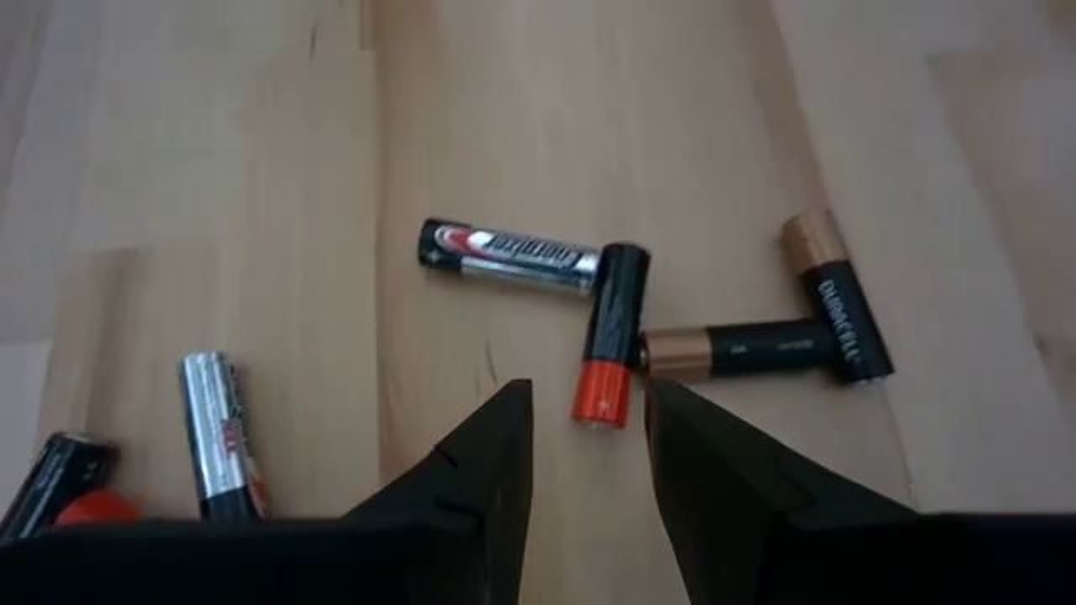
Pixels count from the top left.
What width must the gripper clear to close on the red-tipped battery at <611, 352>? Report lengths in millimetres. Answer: 13mm.
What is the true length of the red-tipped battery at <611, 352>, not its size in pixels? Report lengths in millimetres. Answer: 49mm.
